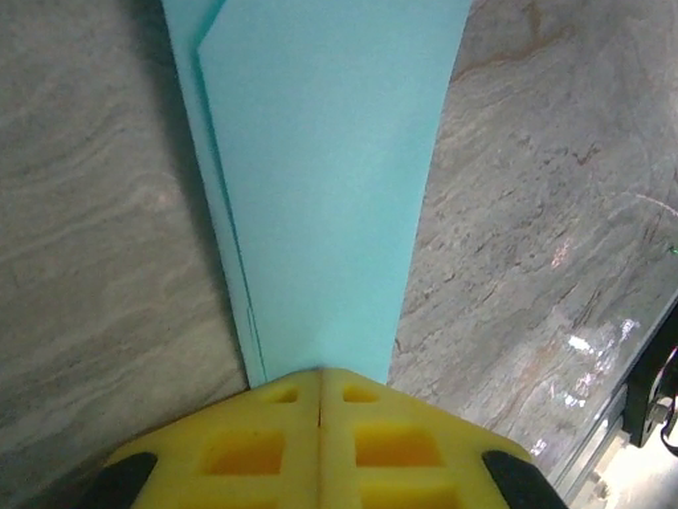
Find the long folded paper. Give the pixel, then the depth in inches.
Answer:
<329, 138>, 3.0 in
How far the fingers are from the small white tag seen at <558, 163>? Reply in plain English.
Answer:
I don't see the small white tag anywhere in the frame.
